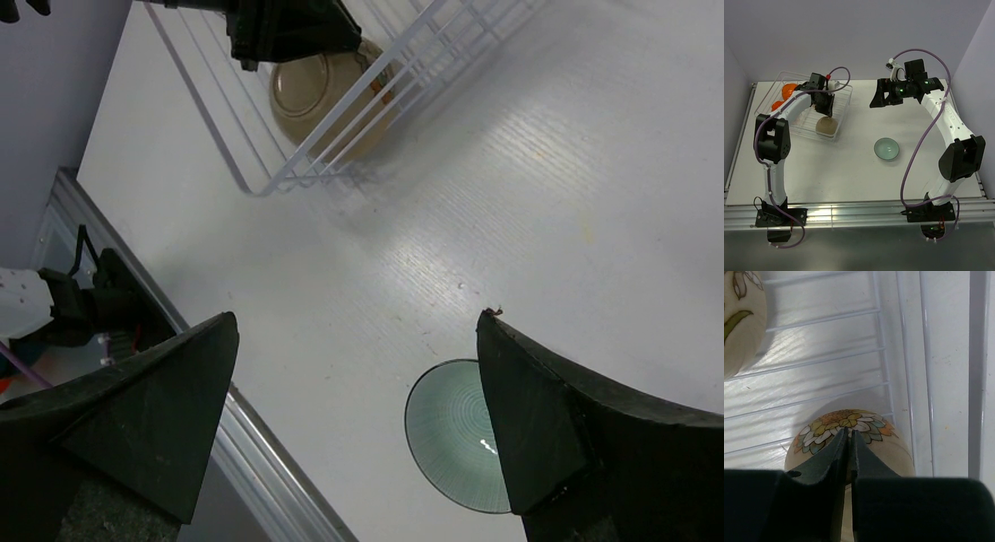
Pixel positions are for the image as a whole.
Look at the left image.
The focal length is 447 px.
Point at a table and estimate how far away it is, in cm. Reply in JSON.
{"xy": [356, 322], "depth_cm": 44.0}
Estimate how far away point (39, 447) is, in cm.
6.2
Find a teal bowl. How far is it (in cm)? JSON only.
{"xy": [452, 441], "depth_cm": 36.3}
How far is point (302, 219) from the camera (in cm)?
47.1
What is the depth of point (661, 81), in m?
0.299
